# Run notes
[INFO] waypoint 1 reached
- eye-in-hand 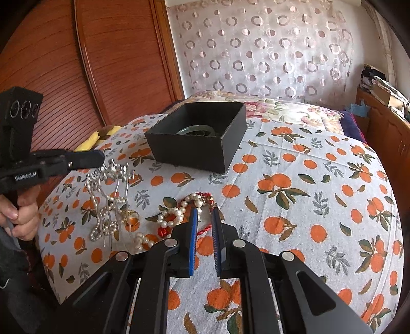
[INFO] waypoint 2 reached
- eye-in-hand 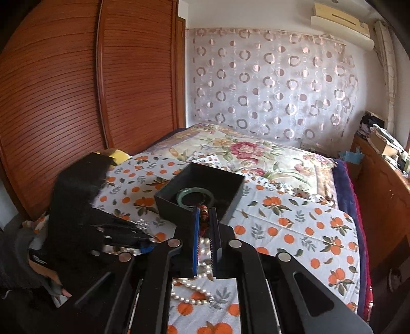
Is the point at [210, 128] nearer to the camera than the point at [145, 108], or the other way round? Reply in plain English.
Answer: Pretty sure it's the point at [145, 108].
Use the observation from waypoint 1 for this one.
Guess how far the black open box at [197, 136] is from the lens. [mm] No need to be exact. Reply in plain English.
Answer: Its depth is about 184 mm.
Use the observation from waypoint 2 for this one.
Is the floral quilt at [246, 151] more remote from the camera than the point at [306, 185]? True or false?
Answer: true
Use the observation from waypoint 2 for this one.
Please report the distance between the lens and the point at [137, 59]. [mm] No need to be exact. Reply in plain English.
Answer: I'd estimate 806 mm.
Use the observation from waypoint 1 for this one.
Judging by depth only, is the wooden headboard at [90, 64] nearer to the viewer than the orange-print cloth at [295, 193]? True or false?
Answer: false
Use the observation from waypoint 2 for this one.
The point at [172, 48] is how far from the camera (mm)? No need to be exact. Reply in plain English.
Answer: 1009 mm from the camera.
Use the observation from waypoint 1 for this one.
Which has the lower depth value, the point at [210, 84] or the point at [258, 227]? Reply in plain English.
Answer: Looks like the point at [258, 227].
